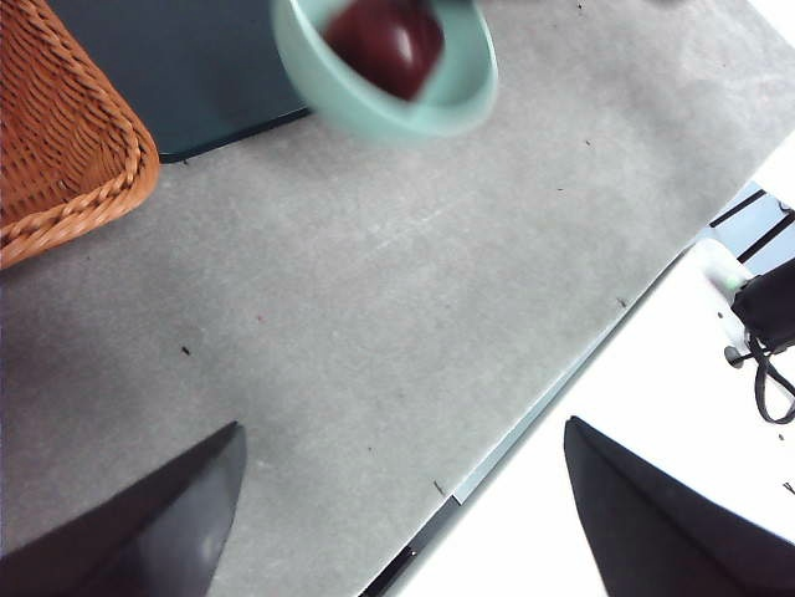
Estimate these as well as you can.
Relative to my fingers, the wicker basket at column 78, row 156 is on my left.
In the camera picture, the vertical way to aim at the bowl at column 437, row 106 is up.
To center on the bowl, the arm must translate right.
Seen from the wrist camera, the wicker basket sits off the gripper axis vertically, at 38 mm up.
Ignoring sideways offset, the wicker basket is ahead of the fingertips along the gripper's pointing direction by 193 mm.
